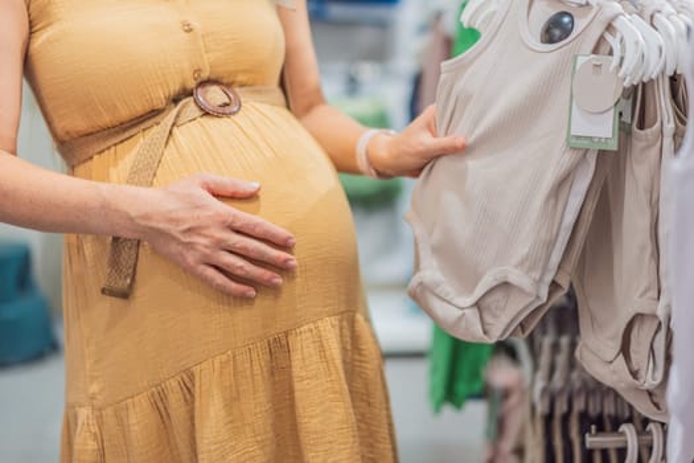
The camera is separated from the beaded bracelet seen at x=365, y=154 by 154.7 cm.
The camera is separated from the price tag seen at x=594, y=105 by 129.3 cm.
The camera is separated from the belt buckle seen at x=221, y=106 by 141.1 cm.
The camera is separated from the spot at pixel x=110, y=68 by 134.6 cm.
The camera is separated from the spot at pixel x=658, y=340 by 132.3 cm.
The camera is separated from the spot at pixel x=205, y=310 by 135.8 cm.
